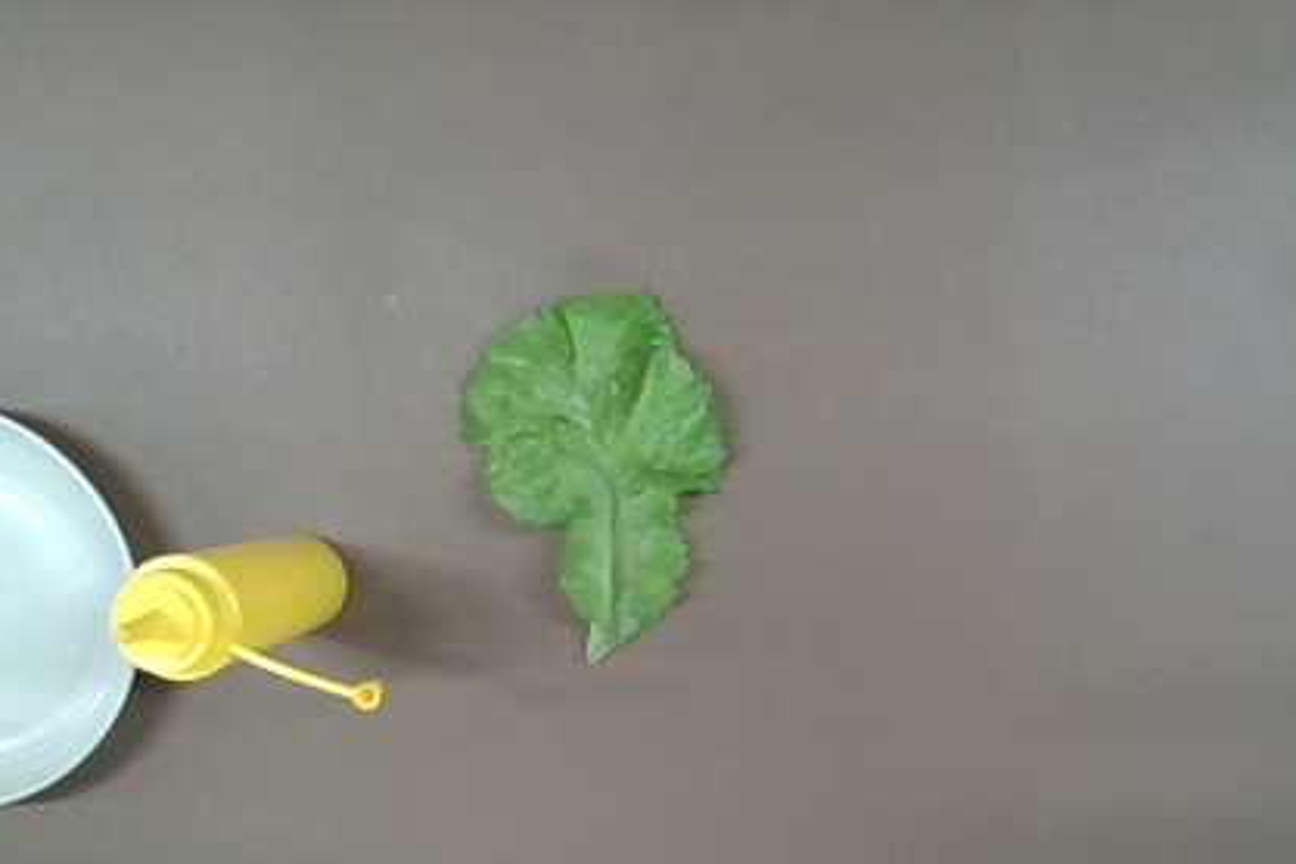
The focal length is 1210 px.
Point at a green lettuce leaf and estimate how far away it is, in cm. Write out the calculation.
Location: (588, 421)
Endpoints: (527, 318), (682, 577)
Size in the image = sqrt((682 - 527)**2 + (577 - 318)**2) = 302 px
True size ~ 14.2 cm
Depth = focal length * true size / size in the image = 1210 * 14.2 / 302 = 56.9 cm
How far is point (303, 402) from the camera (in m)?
0.58
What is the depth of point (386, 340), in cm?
57.3
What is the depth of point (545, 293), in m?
0.57
